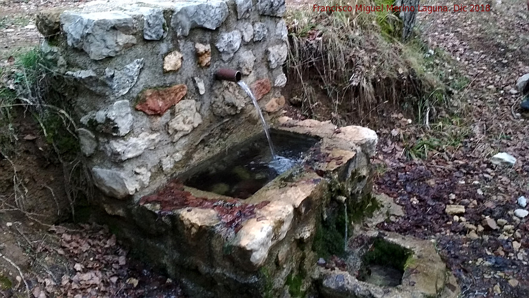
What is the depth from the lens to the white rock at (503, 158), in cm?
367.3
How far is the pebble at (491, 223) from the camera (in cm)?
290.9
